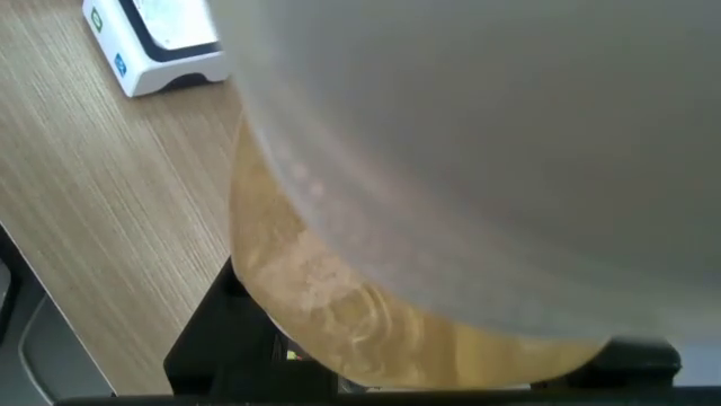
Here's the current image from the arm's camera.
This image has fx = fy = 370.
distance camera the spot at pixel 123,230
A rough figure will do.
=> 330 millimetres
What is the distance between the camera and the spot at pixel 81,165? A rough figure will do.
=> 322 millimetres
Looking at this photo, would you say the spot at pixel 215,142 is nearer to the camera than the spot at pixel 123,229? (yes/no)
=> No
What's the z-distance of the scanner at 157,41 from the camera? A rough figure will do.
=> 331 millimetres
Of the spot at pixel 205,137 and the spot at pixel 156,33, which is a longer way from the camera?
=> The spot at pixel 205,137
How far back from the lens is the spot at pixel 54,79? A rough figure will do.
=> 325 millimetres
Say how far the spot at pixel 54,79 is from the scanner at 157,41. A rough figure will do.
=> 96 millimetres
